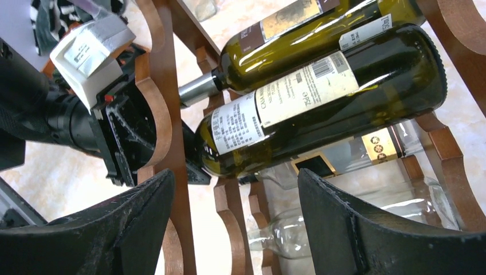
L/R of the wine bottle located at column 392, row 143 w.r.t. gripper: right
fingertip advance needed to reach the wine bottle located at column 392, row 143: 10.6 centimeters
